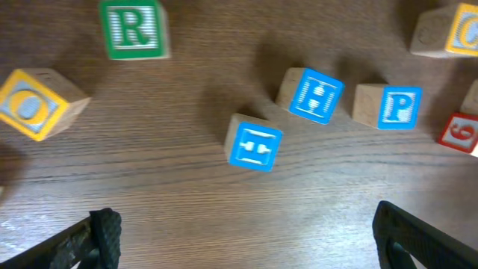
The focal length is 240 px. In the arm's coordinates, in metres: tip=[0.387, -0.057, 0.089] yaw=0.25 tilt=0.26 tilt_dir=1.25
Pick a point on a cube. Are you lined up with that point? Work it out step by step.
Cube: pixel (43, 101)
Where the gripper would land: (220, 151)
Error right in the image ≈ -0.101 m
Error up in the image ≈ 0.040 m
Image right, in the arm's axes = (cos(yaw), sin(yaw)) = (cos(0.25), sin(0.25)) = (0.969, 0.247)
Image up, in the arm's axes = (-sin(yaw), cos(yaw)) = (-0.247, 0.969)
Move = error right · image right + error up · image up = -0.101 · (0.969, 0.247) + 0.040 · (-0.247, 0.969) = (-0.108, 0.014) m
New position = tip + move = (0.387, -0.057) + (-0.108, 0.014) = (0.279, -0.043) m
Distance to move = √((-0.108)² + 0.014²) = 0.109 m
Lined up (within 0.02 m)? 0.109 ≥ 0.02, so no
